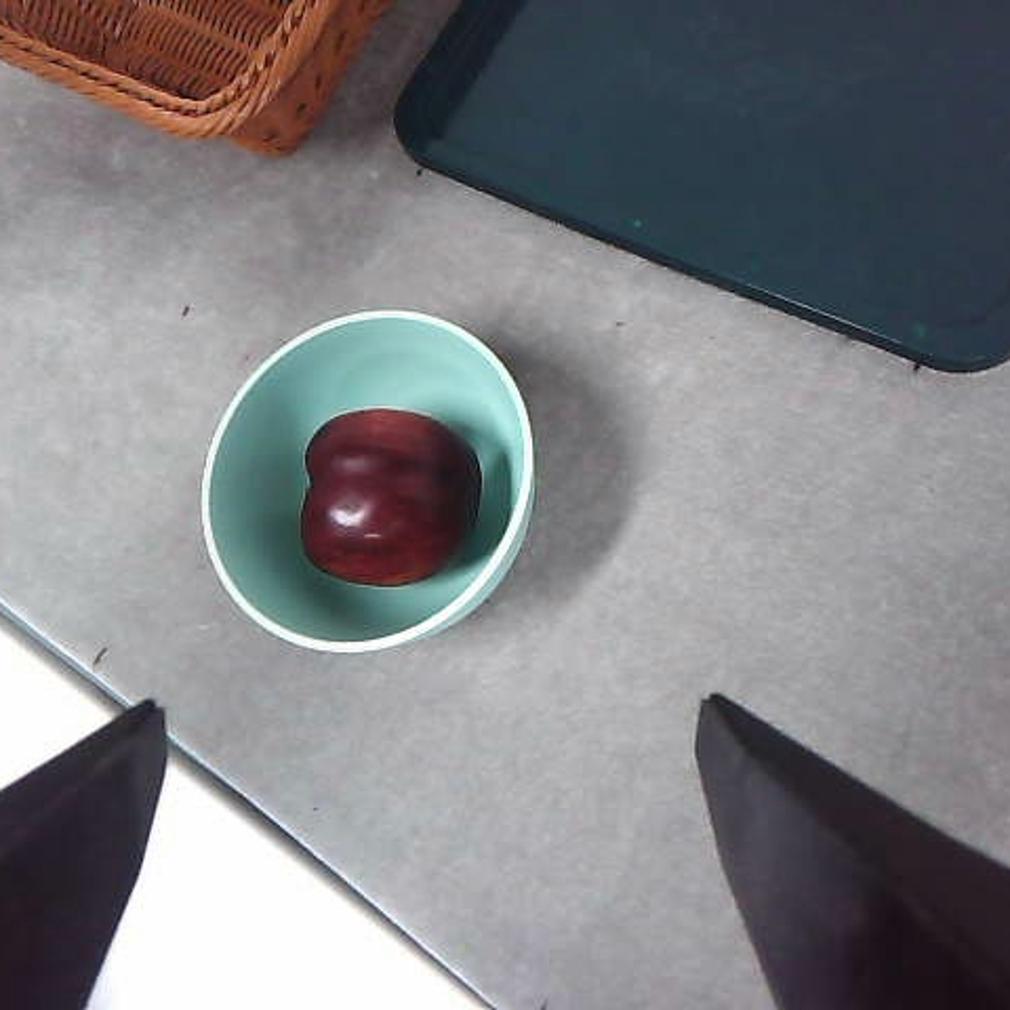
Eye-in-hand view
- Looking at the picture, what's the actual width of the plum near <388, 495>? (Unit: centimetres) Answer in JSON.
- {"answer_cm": 6.0}
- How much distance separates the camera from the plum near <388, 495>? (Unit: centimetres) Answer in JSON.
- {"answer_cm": 31.2}
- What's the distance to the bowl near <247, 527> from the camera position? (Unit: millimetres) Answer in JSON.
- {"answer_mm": 347}
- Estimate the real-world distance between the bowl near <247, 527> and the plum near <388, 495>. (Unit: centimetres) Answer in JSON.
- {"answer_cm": 6.5}
